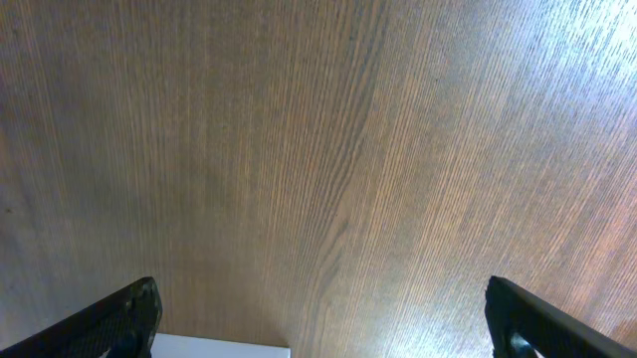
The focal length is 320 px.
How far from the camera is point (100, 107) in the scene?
0.914 ft

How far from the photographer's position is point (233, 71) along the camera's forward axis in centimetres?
25.5

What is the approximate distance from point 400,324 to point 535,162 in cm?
20.1

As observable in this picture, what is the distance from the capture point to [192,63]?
0.256m

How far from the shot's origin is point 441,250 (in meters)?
0.294

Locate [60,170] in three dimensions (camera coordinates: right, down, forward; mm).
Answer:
(-245, -7, 307)

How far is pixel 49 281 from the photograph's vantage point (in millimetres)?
363

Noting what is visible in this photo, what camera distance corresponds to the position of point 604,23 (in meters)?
0.218

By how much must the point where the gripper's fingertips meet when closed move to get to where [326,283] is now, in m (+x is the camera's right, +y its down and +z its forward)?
(0.012, 0.071, 0.228)

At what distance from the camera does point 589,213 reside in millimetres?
267

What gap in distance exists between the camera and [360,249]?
0.994ft

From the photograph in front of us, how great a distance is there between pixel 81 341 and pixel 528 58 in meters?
0.286

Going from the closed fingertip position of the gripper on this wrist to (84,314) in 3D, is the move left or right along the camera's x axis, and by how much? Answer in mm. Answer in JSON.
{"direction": "left", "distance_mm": 51}

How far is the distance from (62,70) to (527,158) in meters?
0.391

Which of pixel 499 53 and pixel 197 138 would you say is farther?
pixel 197 138

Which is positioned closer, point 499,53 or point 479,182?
point 499,53

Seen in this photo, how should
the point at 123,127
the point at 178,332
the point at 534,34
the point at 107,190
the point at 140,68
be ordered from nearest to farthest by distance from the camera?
the point at 534,34 < the point at 140,68 < the point at 123,127 < the point at 107,190 < the point at 178,332

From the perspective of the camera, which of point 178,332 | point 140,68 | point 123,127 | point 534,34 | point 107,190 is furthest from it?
point 178,332

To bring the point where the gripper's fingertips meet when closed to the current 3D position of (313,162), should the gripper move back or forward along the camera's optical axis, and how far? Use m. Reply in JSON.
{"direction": "forward", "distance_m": 0.182}

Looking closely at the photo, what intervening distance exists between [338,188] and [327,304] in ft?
0.431

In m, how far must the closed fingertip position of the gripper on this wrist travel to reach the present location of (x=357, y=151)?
0.186

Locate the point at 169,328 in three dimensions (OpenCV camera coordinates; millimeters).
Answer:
(-168, 174, 370)

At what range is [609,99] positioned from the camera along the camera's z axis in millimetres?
234

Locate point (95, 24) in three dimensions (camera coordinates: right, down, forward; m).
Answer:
(-0.175, -0.122, 0.253)

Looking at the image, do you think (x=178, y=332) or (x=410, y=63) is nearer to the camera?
(x=410, y=63)

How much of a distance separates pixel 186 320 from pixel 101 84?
0.853 ft

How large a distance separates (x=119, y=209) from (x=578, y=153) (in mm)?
407
